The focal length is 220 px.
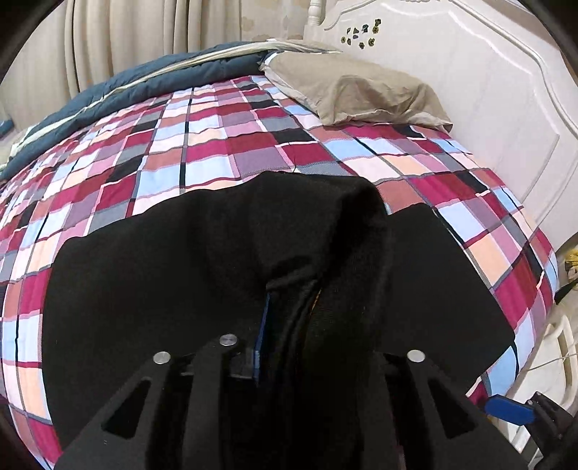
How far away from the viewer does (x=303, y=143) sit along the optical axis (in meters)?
0.312

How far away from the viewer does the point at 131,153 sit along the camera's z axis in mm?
292

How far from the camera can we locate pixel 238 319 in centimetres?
11.2

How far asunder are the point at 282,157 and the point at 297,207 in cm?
19.1

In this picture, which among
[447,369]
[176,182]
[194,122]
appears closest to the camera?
[447,369]

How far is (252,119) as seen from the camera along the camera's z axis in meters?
0.371

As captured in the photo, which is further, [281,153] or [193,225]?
[281,153]

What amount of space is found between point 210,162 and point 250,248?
0.680 feet

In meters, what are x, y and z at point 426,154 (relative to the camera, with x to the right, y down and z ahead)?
(0.252, -0.161, 0.327)

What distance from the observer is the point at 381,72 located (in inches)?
14.61

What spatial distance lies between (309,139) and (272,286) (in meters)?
0.281

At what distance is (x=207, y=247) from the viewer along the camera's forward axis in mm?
124

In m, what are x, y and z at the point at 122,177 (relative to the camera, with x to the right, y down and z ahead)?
(-0.245, -0.094, 0.246)

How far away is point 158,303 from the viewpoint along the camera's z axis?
0.108 meters

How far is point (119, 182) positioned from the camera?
0.239 m

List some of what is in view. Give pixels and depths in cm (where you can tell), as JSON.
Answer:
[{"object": "dark blue quilt", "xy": [144, 83], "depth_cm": 47.6}, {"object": "black pants", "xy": [144, 289]}, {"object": "white headboard", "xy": [487, 109]}, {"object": "plaid bedsheet", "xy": [216, 145], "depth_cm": 30.6}, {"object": "beige pillow", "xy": [361, 94], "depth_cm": 34.5}]

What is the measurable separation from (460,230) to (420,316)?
16.9cm

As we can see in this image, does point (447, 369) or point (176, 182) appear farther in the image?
point (176, 182)
